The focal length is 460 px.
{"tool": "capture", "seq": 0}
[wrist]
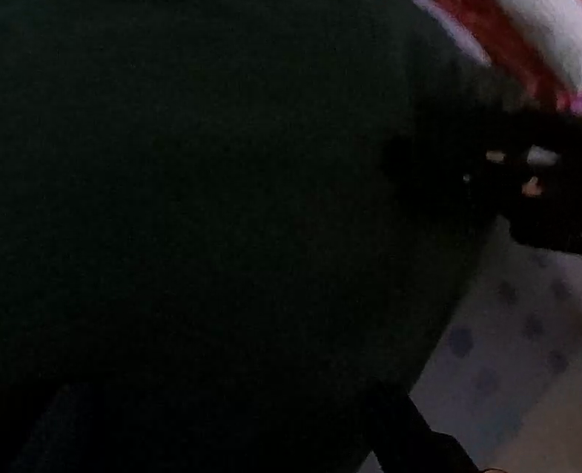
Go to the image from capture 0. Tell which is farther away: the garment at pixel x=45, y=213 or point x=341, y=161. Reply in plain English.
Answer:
Point x=341, y=161 is more distant.
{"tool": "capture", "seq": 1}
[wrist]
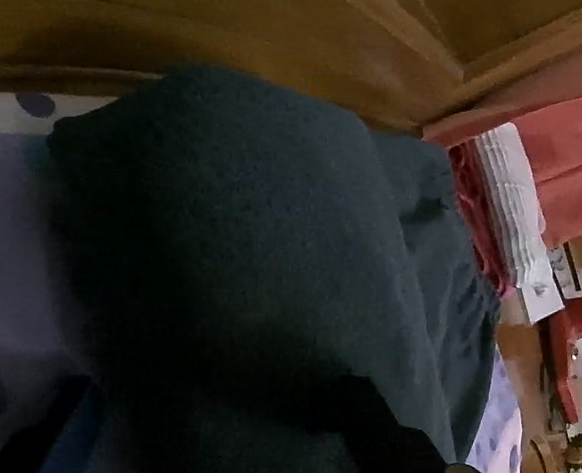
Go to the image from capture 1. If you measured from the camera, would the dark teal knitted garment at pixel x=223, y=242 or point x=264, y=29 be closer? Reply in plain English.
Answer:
The dark teal knitted garment at pixel x=223, y=242, by the look of it.
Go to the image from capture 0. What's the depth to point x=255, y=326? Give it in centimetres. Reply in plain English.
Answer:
Close to 14.0 cm.
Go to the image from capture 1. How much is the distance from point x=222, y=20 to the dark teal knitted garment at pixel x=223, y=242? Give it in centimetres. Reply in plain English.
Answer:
Estimated: 10.0 cm.
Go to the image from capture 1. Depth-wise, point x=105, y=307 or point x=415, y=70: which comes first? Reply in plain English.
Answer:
Point x=105, y=307 is closest.
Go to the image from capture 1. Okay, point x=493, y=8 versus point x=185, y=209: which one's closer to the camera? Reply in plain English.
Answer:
Point x=185, y=209 is in front.
